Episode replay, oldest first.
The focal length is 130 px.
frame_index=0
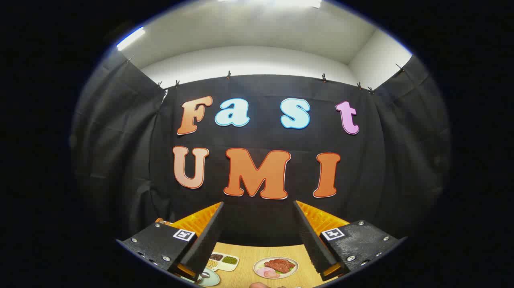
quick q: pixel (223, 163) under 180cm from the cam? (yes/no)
Yes.
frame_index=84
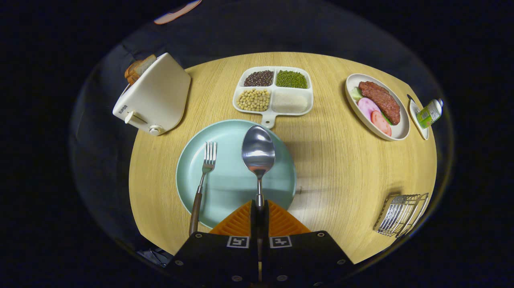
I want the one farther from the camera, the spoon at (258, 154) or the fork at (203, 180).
The fork.
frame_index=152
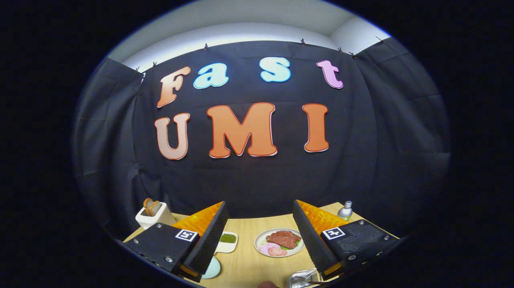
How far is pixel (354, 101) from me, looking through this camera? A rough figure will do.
62cm.
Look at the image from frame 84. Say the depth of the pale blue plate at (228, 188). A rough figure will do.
22cm.
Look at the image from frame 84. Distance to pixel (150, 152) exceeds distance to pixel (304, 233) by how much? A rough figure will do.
22cm.
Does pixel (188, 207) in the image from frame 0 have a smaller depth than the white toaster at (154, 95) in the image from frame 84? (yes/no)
No.
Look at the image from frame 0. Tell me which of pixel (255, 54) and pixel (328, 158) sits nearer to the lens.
Pixel (328, 158).
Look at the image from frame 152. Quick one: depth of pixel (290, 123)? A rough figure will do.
65cm.
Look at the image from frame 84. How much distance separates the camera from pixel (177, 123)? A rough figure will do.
28cm.
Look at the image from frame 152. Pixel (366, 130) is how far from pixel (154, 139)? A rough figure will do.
140cm.
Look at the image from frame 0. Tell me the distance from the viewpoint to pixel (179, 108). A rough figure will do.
80cm.
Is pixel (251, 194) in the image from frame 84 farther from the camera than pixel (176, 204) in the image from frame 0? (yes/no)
No.
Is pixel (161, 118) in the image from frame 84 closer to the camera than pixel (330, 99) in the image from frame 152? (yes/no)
Yes.
